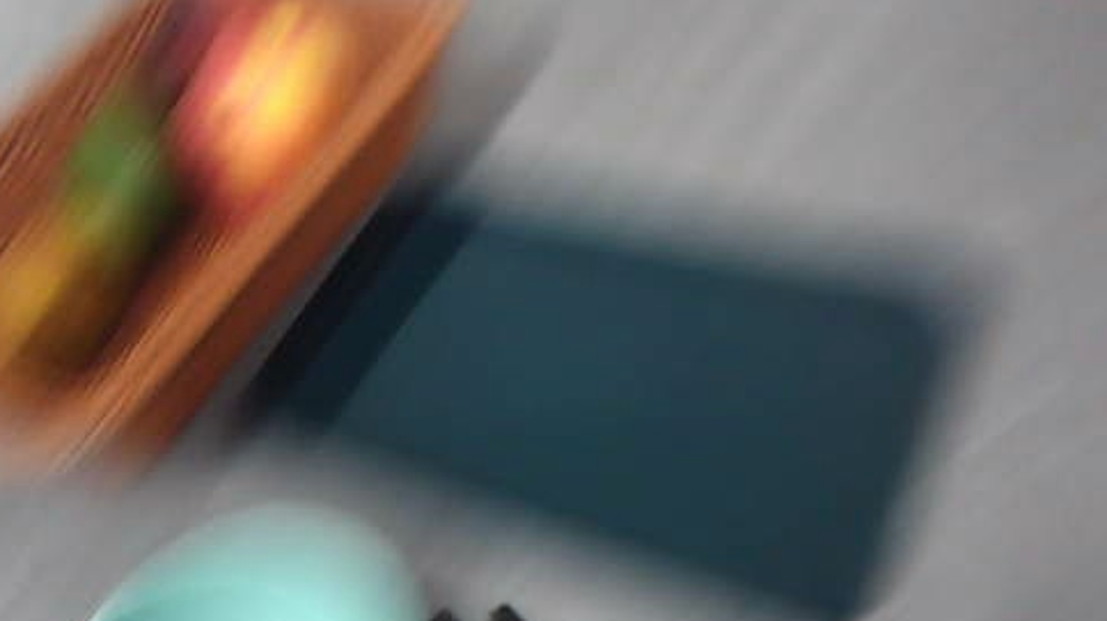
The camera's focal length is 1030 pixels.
Q: Could you estimate how far the dark teal slab @ (713, 411) is from the camera in centimetres? Digits only.
A: 40.5
Q: What's the biggest dimension of the dark teal slab @ (713, 411) in centimetres? Digits only.
A: 26.5
